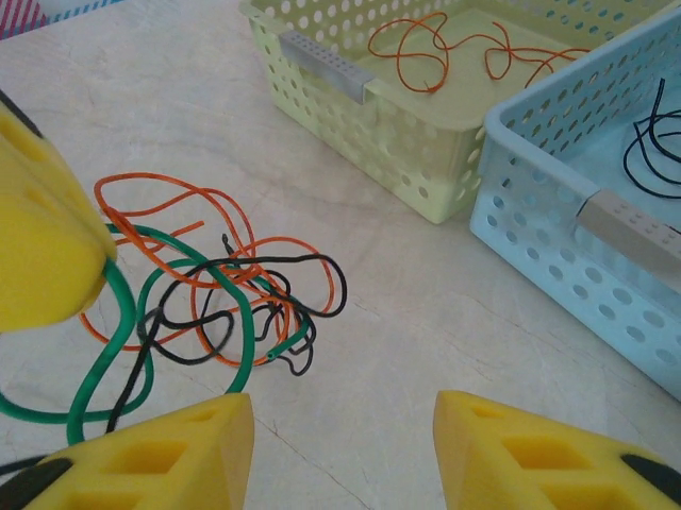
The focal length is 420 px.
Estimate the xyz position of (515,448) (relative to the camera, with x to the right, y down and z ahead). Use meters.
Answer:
(0.030, 0.032, 0.070)

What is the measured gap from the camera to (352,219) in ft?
0.903

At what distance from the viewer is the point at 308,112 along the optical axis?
0.314 meters

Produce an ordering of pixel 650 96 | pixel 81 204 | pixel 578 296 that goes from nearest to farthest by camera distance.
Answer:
pixel 81 204 < pixel 578 296 < pixel 650 96

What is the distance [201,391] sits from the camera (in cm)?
20.8

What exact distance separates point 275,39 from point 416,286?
194mm

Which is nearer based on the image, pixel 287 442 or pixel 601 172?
pixel 287 442

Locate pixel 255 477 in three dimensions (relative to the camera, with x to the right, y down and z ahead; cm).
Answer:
(-3.5, 9.8, 18.4)

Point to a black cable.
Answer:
[651, 131]

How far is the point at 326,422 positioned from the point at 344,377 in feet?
0.077

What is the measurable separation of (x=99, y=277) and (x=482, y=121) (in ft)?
0.598

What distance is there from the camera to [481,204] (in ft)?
0.779

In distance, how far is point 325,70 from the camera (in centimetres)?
24.3

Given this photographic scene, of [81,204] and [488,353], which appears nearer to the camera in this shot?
[81,204]

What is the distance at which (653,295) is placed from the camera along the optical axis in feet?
0.562

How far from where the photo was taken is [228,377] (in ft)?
0.698

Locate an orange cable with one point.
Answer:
(458, 44)

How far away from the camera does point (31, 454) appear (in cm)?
19.3

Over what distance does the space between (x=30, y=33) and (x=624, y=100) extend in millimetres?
583
